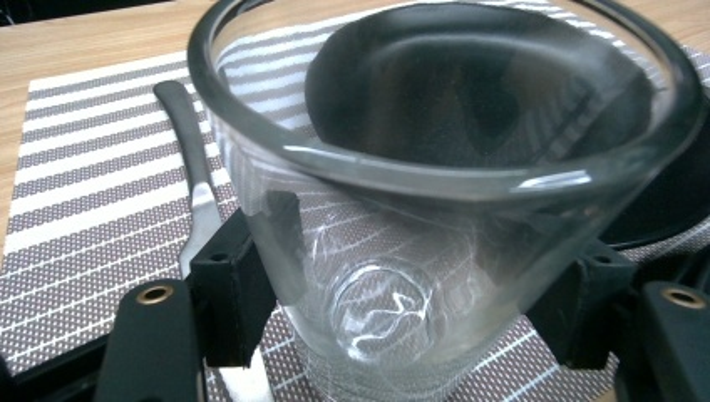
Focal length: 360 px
Which is the closer of the two, the spot at (231, 340) or the spot at (56, 109)?
1: the spot at (56, 109) 2: the spot at (231, 340)
2: the spot at (231, 340)
Which sits further from the lens, the spot at (511, 350) or the spot at (218, 293)?
1: the spot at (511, 350) 2: the spot at (218, 293)
1: the spot at (511, 350)
Of the spot at (501, 359) and the spot at (565, 282), which one is farther from the camera?
1: the spot at (565, 282) 2: the spot at (501, 359)
2: the spot at (501, 359)
What's the distance to the spot at (109, 19) from the camera position?
1: 617 mm 2: 150 mm 3: 74 mm 4: 304 mm
4: 304 mm
